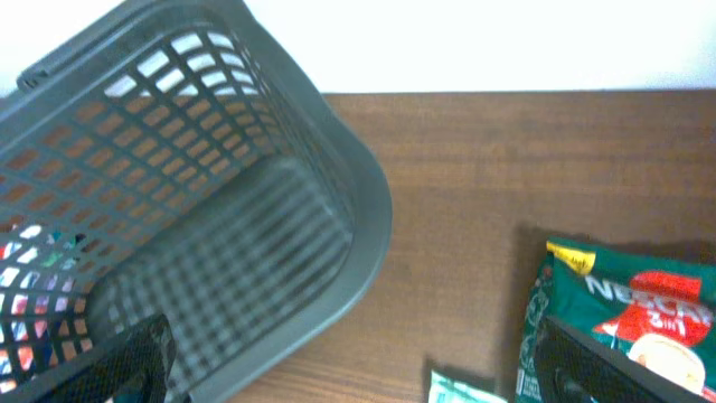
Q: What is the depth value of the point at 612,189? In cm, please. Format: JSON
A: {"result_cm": 44.6}
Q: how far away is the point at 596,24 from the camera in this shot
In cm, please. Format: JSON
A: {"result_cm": 39.4}
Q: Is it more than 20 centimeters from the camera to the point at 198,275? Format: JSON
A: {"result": true}
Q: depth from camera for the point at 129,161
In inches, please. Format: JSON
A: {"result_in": 15.5}
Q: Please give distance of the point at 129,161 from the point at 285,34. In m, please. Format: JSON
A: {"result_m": 0.244}
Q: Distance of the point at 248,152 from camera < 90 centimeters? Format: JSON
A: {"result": true}
